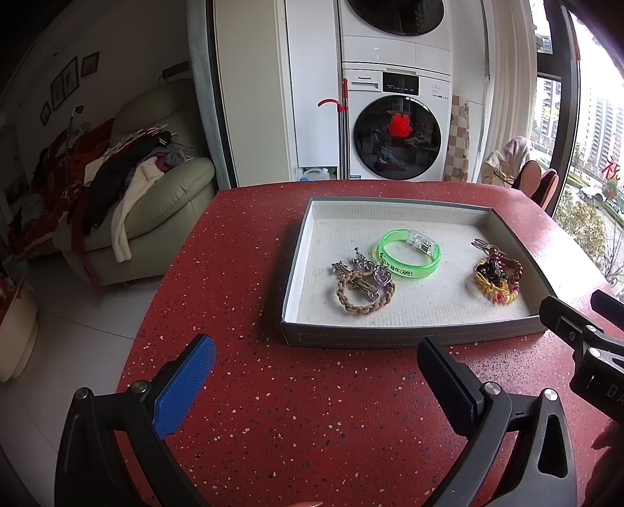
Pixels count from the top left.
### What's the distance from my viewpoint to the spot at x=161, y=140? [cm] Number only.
86.0

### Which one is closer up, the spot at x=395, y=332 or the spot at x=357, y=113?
spot at x=395, y=332

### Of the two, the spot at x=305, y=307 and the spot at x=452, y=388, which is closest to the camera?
spot at x=452, y=388

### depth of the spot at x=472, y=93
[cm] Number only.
94.4

